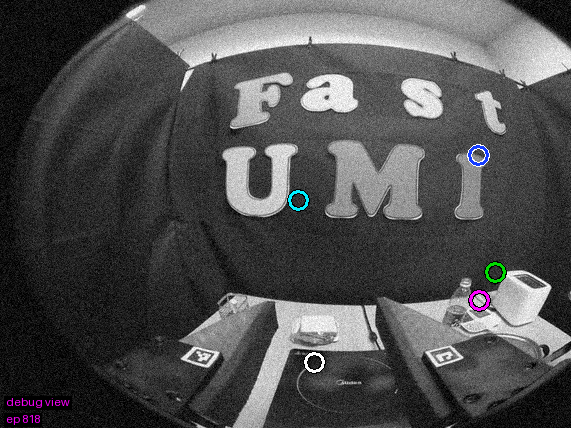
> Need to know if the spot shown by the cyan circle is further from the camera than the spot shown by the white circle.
yes
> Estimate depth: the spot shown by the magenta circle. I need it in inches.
about 17.6in
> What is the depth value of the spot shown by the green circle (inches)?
about 19.8in
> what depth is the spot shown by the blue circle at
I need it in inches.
about 20.2in
